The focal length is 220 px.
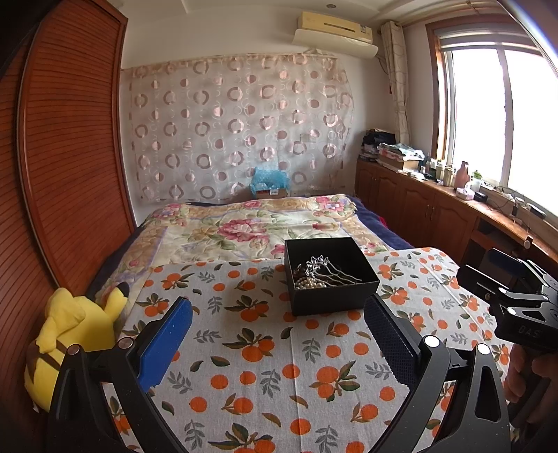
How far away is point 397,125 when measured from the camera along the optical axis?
1751 millimetres

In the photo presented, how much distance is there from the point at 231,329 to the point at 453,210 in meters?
1.481

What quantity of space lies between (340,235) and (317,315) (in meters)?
0.861

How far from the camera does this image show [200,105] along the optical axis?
1639mm

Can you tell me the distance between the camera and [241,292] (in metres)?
0.345

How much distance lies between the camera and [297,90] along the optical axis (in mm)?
1735

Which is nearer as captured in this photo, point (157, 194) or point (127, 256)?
point (127, 256)

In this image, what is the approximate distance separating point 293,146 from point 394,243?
4.777ft

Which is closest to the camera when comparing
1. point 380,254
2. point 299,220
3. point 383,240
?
point 380,254

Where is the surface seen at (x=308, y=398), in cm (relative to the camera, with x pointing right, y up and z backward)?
(3.3, -18.2, -19.1)

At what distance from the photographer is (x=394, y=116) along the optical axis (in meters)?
1.755

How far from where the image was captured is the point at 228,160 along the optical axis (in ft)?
6.443

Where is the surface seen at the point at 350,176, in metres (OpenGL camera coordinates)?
(0.805, 0.679, -2.251)

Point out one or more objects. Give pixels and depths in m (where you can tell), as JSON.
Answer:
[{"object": "floral quilt", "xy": [251, 226], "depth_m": 1.201}, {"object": "yellow plush toy", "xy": [73, 341]}, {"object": "silver hair comb", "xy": [324, 270], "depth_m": 0.354}, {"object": "wooden wardrobe", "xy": [62, 156]}, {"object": "pearl string", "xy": [308, 284]}, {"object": "orange-print cloth", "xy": [279, 366], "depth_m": 0.231}]

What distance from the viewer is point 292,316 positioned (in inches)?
11.89

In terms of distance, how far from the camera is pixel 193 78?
1489 millimetres

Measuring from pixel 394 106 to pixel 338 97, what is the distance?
0.608 meters
